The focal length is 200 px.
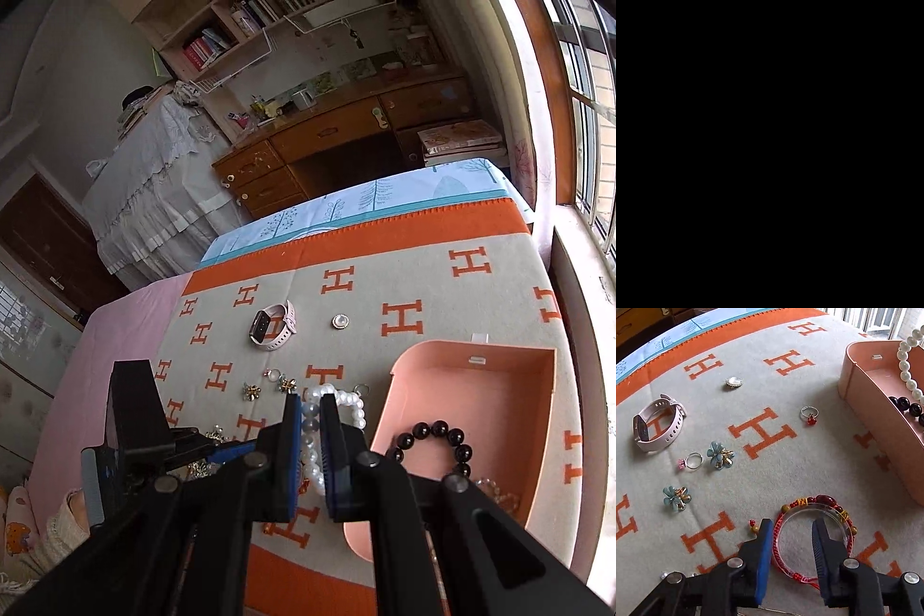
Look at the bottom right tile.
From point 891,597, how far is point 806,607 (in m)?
0.083

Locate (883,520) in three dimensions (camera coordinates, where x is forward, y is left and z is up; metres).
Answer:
(0.136, -0.089, -0.046)

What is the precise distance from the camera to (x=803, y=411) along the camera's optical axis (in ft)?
0.621

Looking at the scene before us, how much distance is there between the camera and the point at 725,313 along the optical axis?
1.133ft

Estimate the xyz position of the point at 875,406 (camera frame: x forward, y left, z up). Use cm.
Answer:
(14.8, -8.8, 4.9)

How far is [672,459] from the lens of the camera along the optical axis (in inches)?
7.06

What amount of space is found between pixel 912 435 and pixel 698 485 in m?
0.176

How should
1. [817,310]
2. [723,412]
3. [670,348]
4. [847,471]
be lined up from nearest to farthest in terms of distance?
[847,471]
[723,412]
[670,348]
[817,310]

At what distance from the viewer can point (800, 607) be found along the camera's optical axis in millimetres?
114

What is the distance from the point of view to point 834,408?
0.618 ft

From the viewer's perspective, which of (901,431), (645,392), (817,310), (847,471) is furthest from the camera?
(817,310)

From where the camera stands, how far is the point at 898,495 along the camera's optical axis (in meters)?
0.142

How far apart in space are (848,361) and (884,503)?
13.0 cm

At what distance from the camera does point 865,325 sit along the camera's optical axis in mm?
569

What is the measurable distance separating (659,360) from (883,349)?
338mm

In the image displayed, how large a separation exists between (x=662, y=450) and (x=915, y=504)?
246 millimetres

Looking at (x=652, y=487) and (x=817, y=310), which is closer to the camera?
(x=652, y=487)

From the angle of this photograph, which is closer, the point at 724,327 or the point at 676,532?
the point at 676,532

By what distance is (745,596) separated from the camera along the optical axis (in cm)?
6.1

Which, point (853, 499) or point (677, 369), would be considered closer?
point (853, 499)

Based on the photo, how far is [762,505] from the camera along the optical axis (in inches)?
5.97

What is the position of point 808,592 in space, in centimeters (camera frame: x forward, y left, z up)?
(11.9, -2.6, -9.2)

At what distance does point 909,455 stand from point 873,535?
6.9 centimetres
